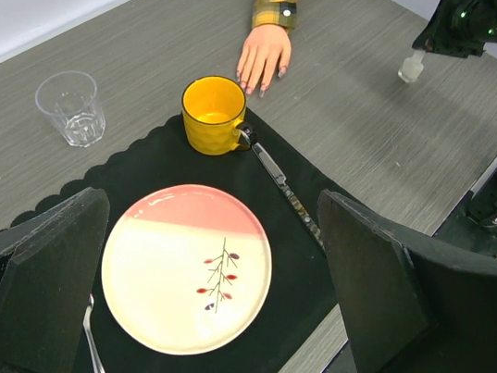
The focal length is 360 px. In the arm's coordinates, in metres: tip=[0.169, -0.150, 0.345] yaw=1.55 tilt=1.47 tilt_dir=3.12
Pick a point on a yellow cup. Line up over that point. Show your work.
Yellow cup: at (213, 100)
Going straight down, the gripper lands at: (212, 323)
Error right in the image ~ 0.001 m
Error up in the image ~ 0.304 m
Image right, in the arm's axes = (cos(yaw), sin(yaw)) = (cos(1.55), sin(1.55)) = (0.021, 1.000)
Image up, in the arm's axes = (-sin(yaw), cos(yaw)) = (-1.000, 0.021)
Move = error right * image right + error up * image up = 0.001 * (0.021, 1.000) + 0.304 * (-1.000, 0.021) = (-0.304, 0.007) m
Goal = tip + move = (0.169, -0.150) + (-0.304, 0.007) = (-0.135, -0.143) m
Distance to move = sqrt((-0.304)**2 + 0.007**2) = 0.304 m
Lined up already (within 0.02 m)? 0.304 >= 0.02, so no
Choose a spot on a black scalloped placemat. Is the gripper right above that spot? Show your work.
Black scalloped placemat: at (161, 160)
Going straight down, the gripper lands at: (212, 323)
Error right in the image ~ -0.076 m
Error up in the image ~ 0.222 m
Image right, in the arm's axes = (cos(yaw), sin(yaw)) = (cos(1.55), sin(1.55)) = (0.021, 1.000)
Image up, in the arm's axes = (-sin(yaw), cos(yaw)) = (-1.000, 0.021)
Move = error right * image right + error up * image up = -0.076 * (0.021, 1.000) + 0.222 * (-1.000, 0.021) = (-0.224, -0.071) m
Goal = tip + move = (0.169, -0.150) + (-0.224, -0.071) = (-0.055, -0.221) m
Distance to move = sqrt((-0.224)**2 + (-0.071)**2) = 0.235 m
Lined up (within 0.02 m)? 0.235 >= 0.02, so no
